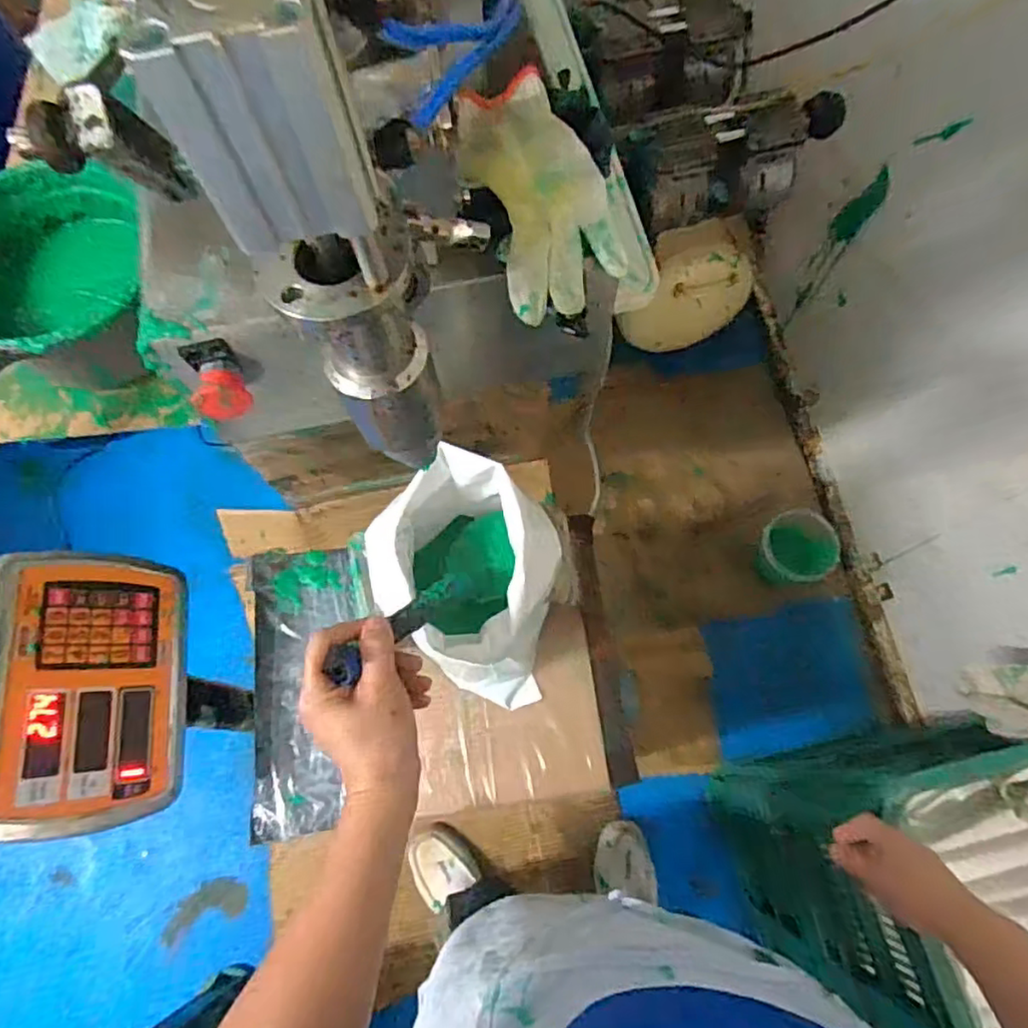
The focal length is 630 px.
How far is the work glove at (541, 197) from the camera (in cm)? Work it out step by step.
Endpoints: (490, 97), (577, 318)
Real span ≈ 16.4 cm
Apparent span = √((577 - 490)² + (318 - 97)²) = 238 px
Distance = focal length × real span / apparent span = 630 × 16.4 / 238 = 43.4 cm
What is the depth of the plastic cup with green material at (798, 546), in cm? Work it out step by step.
Endpoints: (758, 547), (841, 547)
Real span ≈ 16.0 cm
Apparent span = 841 - 758 = 83 px
Distance = focal length × real span / apparent span = 630 × 16.0 / 83 = 121.4 cm
